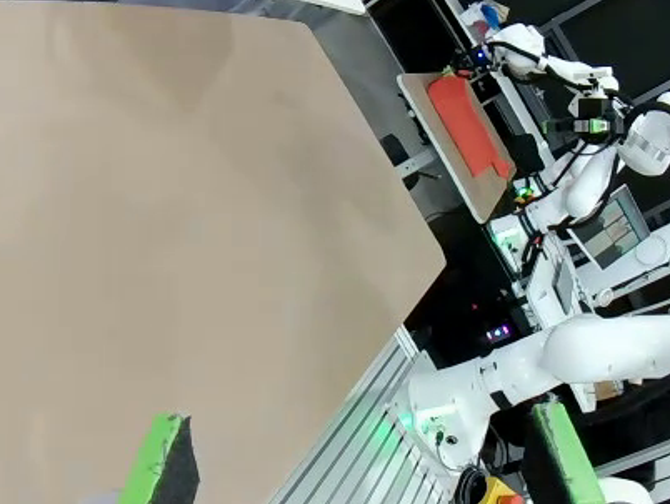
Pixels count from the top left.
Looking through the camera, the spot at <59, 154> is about 54.1cm away.
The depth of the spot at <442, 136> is 209.5cm.
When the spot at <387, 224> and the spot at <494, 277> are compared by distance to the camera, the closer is the spot at <387, 224>.
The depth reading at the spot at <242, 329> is 65.5cm.
